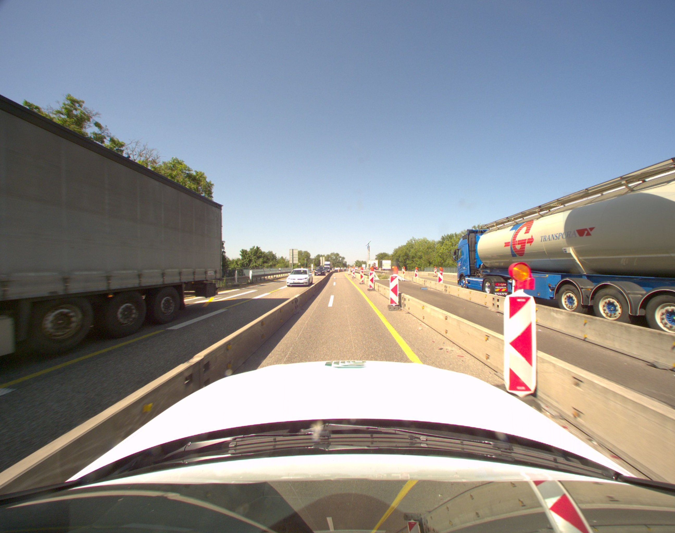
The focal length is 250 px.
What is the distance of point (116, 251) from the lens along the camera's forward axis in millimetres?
5375

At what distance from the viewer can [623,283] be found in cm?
606

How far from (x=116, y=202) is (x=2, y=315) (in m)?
2.60

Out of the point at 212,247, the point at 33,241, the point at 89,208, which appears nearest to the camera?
the point at 33,241

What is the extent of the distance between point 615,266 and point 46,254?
12.4 metres

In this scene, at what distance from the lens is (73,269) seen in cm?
450

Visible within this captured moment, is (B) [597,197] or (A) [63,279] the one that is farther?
(B) [597,197]

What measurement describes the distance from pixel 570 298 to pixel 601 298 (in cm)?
108

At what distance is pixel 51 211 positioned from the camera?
4168 mm

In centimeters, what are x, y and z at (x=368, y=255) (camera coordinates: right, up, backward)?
(514, 192, -5017)

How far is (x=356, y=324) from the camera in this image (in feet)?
21.6

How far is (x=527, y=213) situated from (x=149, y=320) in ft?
44.7

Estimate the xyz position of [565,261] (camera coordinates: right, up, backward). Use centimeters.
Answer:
(736, 10, -831)

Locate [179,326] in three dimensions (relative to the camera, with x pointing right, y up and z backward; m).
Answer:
(-4.30, -1.61, -6.68)

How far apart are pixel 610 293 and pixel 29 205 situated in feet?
39.1

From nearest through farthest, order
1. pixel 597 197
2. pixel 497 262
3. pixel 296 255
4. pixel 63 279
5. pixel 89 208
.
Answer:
pixel 63 279
pixel 89 208
pixel 597 197
pixel 497 262
pixel 296 255

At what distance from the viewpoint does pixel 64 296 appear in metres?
4.58

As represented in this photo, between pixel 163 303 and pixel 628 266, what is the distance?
1226 centimetres

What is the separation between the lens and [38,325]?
13.3ft

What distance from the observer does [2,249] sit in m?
3.56

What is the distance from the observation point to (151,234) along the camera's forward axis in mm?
6383

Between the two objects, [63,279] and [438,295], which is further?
[438,295]
